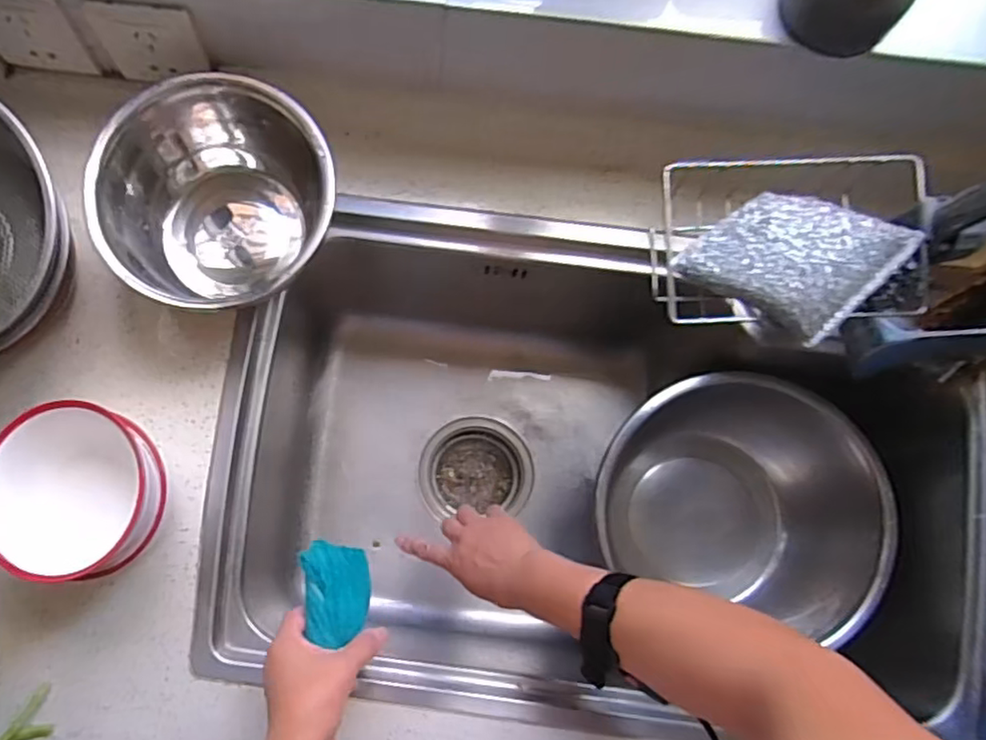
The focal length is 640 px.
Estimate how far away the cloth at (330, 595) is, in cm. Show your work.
Endpoints: (326, 541), (334, 651)
Real size ≈ 8.9 cm
Apparent size = √((334 − 326)² + (651 − 541)²) = 110 px
Distance = focal length × real size ÷ apparent size = 640 × 8.9 ÷ 110 = 51.8 cm
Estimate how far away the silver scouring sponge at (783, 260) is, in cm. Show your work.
Endpoints: (671, 268), (924, 235)
Real size ≈ 17.0 cm
Apparent size = √((924 − 671)² + (268 − 235)²) = 255 px
Distance = focal length × real size ÷ apparent size = 640 × 17.0 ÷ 255 = 42.7 cm
